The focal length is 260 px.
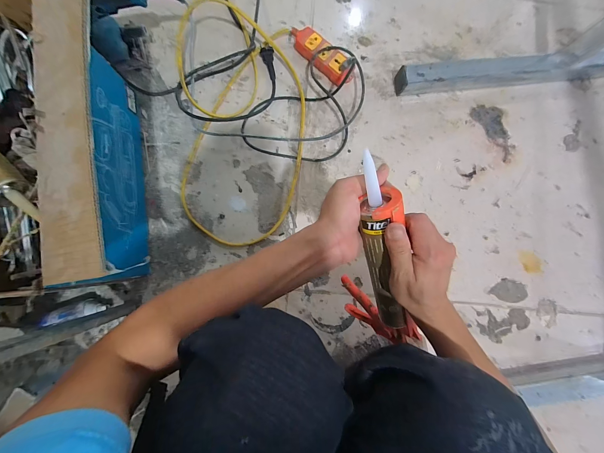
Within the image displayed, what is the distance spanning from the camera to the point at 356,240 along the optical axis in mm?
300

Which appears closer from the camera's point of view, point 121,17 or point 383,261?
point 383,261

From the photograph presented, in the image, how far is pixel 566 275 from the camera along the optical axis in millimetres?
654

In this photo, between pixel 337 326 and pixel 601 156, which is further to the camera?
pixel 601 156

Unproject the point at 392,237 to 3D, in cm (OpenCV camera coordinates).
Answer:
(9.8, 1.2, 28.6)

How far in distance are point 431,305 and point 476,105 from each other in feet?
2.09

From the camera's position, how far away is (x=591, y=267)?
663 mm

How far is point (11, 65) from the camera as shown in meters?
0.42

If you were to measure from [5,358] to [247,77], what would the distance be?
2.161 feet

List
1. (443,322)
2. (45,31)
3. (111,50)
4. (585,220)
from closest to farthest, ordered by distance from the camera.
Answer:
1. (443,322)
2. (45,31)
3. (111,50)
4. (585,220)

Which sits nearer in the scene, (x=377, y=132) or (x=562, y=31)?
(x=377, y=132)

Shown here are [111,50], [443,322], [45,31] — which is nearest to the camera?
[443,322]

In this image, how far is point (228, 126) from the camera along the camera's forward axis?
0.63 m

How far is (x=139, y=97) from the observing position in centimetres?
62.3

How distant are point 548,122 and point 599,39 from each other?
0.18 metres

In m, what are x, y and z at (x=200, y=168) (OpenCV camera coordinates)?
(-0.240, -0.136, 0.619)

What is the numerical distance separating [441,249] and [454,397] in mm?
139

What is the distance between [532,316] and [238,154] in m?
0.81

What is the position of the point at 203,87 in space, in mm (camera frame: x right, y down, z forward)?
(-243, -340, 646)

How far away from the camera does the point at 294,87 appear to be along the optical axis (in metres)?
0.65

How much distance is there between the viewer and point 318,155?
25.23 inches

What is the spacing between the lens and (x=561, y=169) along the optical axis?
2.199 ft

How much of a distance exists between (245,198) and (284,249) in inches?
14.25
